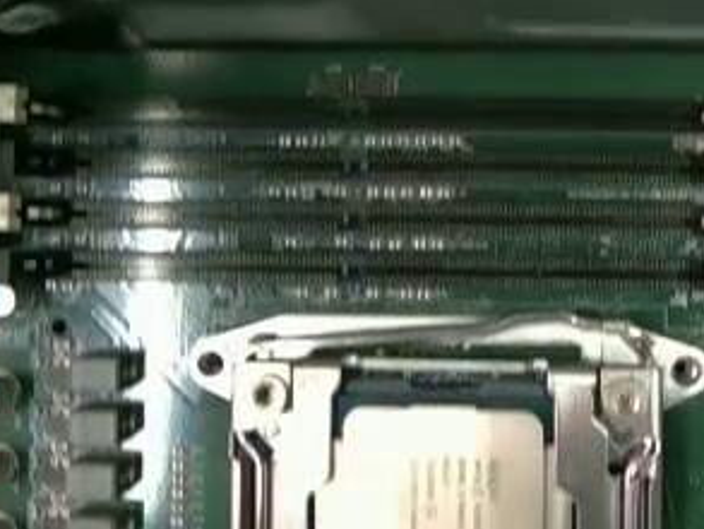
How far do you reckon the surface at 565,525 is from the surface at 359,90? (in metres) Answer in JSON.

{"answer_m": 0.093}

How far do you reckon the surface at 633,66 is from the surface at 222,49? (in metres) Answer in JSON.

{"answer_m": 0.083}

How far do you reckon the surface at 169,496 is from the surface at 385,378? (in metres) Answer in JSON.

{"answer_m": 0.050}

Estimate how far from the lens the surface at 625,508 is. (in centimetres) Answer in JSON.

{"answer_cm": 18.0}

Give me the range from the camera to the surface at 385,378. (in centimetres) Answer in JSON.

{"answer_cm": 19.0}

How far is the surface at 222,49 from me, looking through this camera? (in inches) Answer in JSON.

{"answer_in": 7.7}

